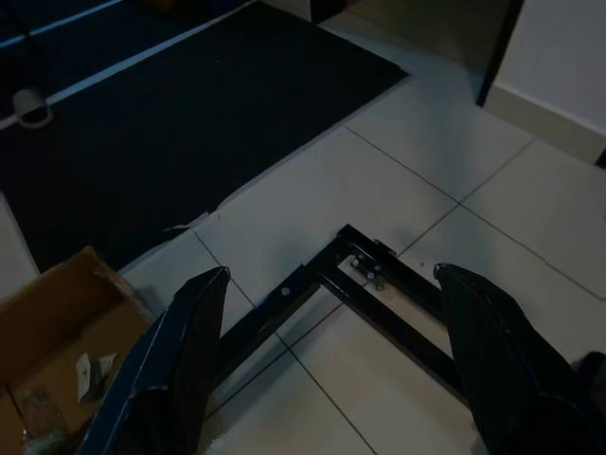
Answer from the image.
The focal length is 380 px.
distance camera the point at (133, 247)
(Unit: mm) About 972 mm from the camera.
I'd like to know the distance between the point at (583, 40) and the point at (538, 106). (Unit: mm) I'd say 175 mm.
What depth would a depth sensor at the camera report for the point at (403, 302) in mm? It's 806 mm away.
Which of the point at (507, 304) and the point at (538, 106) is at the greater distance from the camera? It would be the point at (538, 106).
